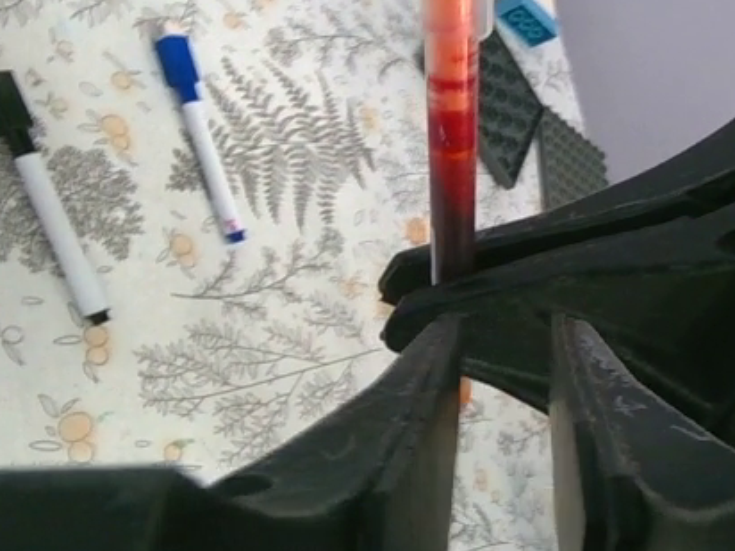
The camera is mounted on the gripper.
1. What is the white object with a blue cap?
A marker pen
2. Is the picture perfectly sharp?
No, slightly blurry
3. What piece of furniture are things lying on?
Table
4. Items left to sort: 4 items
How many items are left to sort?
There are 4 items left to sort.
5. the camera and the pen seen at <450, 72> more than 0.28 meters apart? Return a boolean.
false
